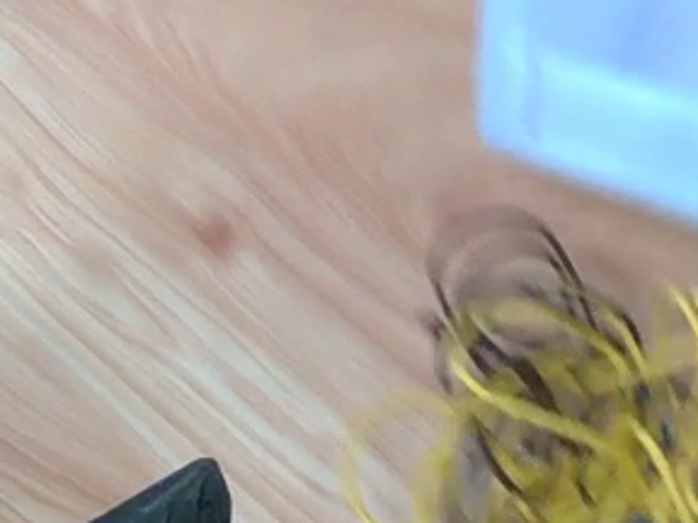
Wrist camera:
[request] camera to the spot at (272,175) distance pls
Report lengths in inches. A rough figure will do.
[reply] Close to 13 in.
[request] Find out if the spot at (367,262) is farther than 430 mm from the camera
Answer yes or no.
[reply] No.
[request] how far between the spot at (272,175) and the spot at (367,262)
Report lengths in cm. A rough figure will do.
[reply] That's roughly 5 cm.
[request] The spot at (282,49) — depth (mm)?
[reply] Roughly 359 mm from the viewpoint.
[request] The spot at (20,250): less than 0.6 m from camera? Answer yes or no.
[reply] Yes.
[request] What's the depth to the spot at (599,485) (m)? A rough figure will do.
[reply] About 0.25 m from the camera.
